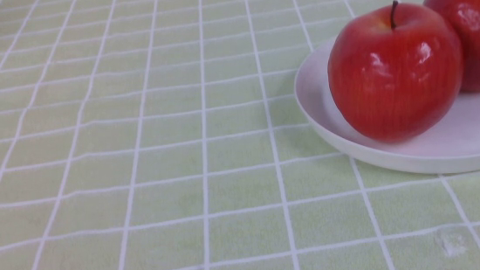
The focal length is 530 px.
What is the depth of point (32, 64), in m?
0.50
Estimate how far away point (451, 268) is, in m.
0.27
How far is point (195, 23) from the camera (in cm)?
53.2
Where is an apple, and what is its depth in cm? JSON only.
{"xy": [396, 58], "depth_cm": 29.9}
